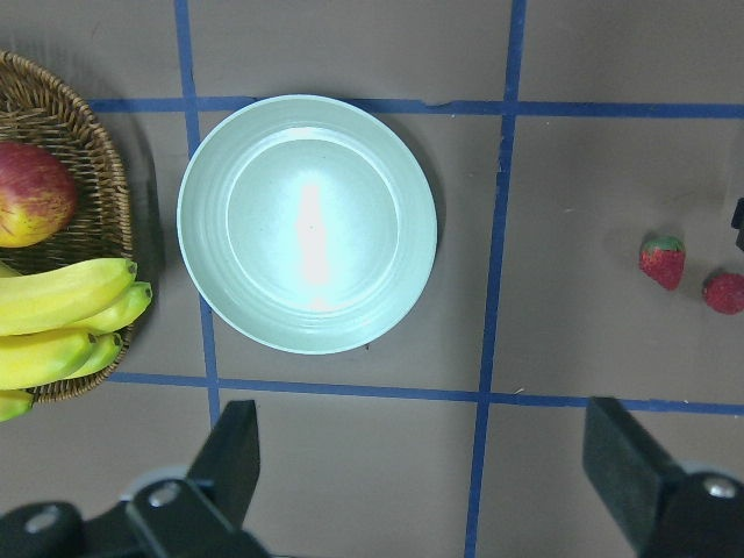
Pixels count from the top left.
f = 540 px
To group a napkin with the small red strawberry at pixel (663, 255), which side of the photo, left or right, should it be placed on?
right
In a 1x2 grid whose cells are indexed by decreasing x, which cell contains the small red strawberry at pixel (663, 255), column 1 or column 0?
column 0
